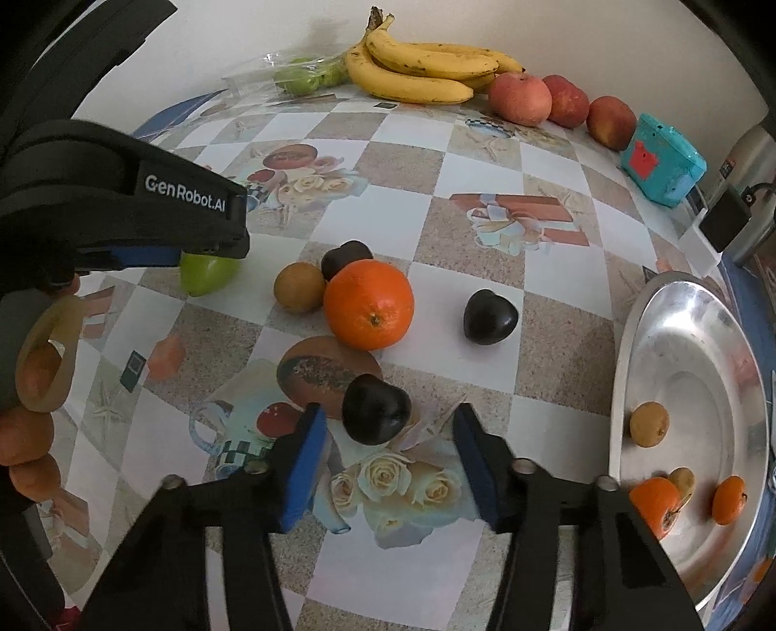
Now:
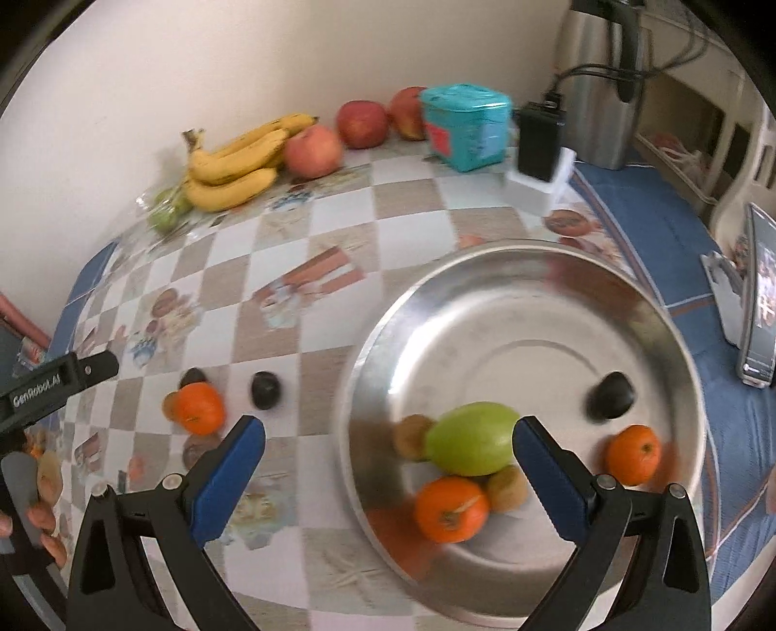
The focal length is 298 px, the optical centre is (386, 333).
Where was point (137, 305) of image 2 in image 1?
[239, 150]
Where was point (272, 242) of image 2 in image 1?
[475, 155]
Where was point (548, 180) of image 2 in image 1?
[718, 252]
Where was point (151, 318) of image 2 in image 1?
[262, 166]
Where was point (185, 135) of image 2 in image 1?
[374, 10]
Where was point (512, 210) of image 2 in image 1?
[684, 257]
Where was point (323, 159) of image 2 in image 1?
[537, 110]
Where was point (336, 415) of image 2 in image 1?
[617, 385]
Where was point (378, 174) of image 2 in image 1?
[580, 155]
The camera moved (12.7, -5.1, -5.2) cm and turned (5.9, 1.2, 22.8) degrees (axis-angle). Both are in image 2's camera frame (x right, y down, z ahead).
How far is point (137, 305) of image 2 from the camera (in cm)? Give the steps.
In image 1: (239, 150)
Lens distortion: too large to triangulate
Depth by eye ~ 29.7 cm
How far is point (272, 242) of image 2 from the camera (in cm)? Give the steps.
In image 1: (475, 155)
Lens distortion: too large to triangulate
Depth by eye ~ 27.8 cm
